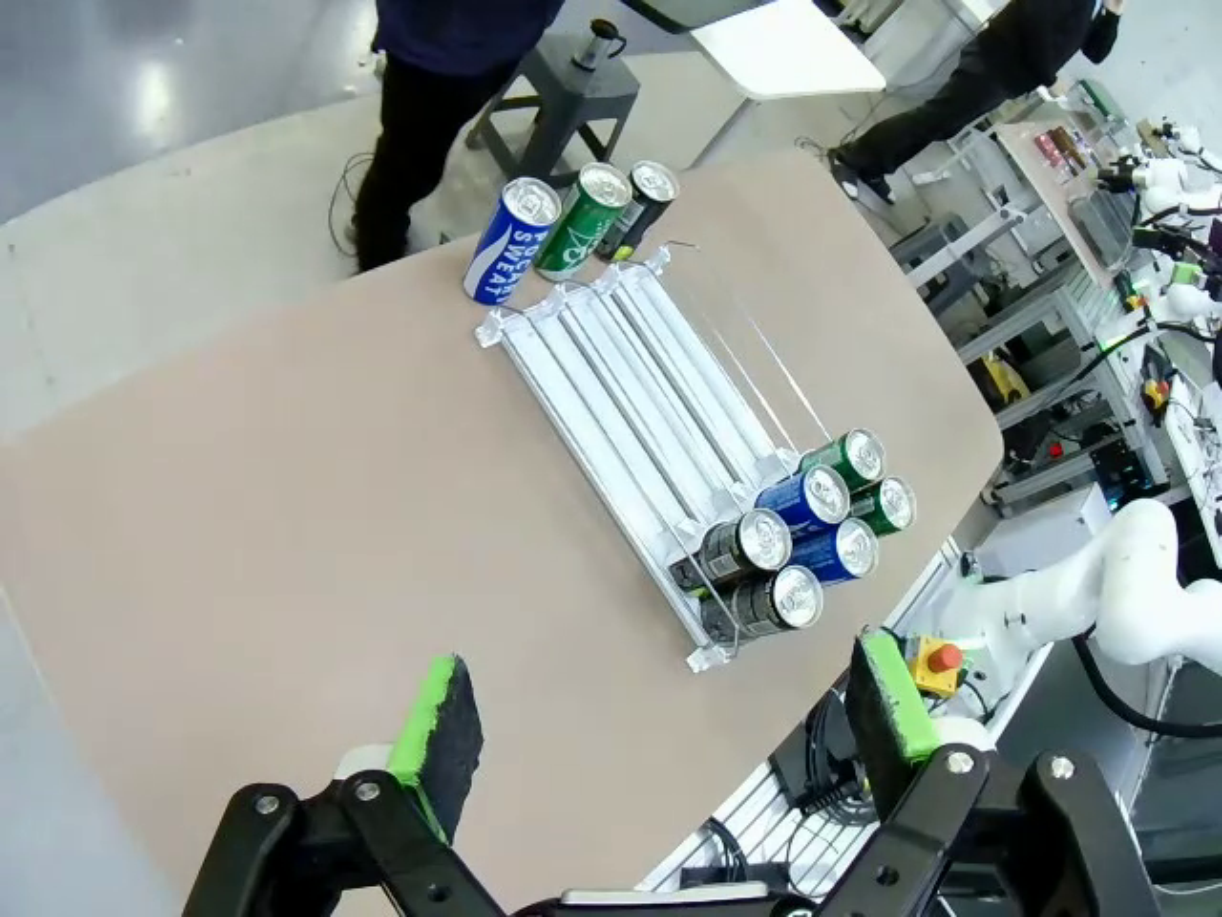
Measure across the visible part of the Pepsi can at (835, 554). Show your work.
Physical size ≈ 4.4 cm
Edge pixels: (826, 531), (845, 579)
Apparent size = √((845 - 826)² + (579 - 531)²) = 52 px
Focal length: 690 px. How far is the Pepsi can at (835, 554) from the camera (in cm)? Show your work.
Depth = focal length · physical size / apparent size = 690 · 4.4 / 52 = 58.4 cm
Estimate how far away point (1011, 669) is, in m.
0.890
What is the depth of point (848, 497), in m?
0.577
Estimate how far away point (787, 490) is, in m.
0.584
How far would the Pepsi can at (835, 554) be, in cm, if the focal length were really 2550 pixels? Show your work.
Depth = focal length · physical size / apparent size = 2550 · 4.4 / 52 = 215.8 cm
